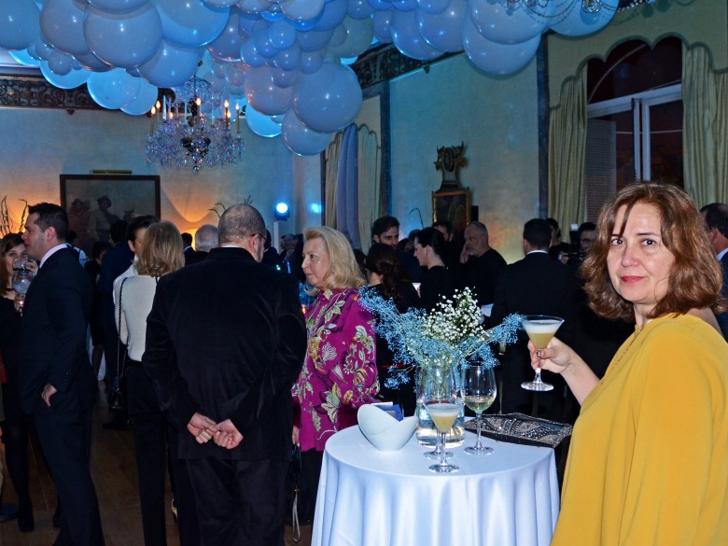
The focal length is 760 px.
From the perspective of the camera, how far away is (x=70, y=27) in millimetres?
4628

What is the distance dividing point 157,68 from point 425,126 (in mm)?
6455

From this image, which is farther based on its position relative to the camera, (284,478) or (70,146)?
(70,146)

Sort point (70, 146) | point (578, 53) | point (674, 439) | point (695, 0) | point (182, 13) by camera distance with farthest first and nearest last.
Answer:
1. point (70, 146)
2. point (578, 53)
3. point (695, 0)
4. point (182, 13)
5. point (674, 439)

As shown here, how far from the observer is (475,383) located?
95.3 inches

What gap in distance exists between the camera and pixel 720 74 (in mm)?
7093

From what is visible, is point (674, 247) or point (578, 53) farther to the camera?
point (578, 53)

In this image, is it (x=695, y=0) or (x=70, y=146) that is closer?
(x=695, y=0)

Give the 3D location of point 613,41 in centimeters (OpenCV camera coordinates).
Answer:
(264, -245, 822)

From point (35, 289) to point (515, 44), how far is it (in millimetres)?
3218

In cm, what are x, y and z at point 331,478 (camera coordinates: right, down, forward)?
(-10, 66, 242)

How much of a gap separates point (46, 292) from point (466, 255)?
457 cm

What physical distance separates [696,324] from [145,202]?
45.8ft

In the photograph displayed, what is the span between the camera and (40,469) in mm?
5214

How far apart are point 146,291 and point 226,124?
7.68 metres

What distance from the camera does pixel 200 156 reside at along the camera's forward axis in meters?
11.1

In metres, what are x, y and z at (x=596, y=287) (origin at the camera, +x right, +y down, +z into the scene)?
(0.55, 0.03, 1.82)

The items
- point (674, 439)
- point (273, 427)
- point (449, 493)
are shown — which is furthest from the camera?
point (273, 427)

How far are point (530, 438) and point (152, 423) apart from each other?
1.93m

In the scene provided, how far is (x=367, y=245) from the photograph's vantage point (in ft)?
40.9

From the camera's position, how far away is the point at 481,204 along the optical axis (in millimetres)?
10042

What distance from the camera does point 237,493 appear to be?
9.31 feet

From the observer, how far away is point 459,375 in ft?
8.07
